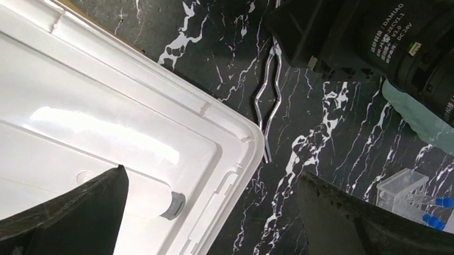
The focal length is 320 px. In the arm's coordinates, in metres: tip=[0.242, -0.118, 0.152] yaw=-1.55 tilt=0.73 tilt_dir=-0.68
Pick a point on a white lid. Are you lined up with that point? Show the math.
White lid: at (56, 143)
Spot straight below the gripper: (130, 112)
Offset right in the picture: about -0.058 m
Offset up in the picture: about -0.017 m
Picture right, in the arm's axes = (cos(yaw), sin(yaw)) = (cos(-1.55), sin(-1.55)) = (0.021, -1.000)
Picture up, in the arm's axes = (-sin(yaw), cos(yaw)) = (1.000, 0.021)
Move = offset right * picture right + offset up * picture up = -0.058 * (0.021, -1.000) + (-0.017) * (1.000, 0.021) = (-0.018, 0.058) m
Target = tip + move = (0.242, -0.118) + (-0.018, 0.058) = (0.224, -0.060) m
Length of the move = sqrt((-0.018)^2 + 0.058^2) = 0.061 m
Lined up (within 0.02 m)? 0.061 >= 0.02, so no
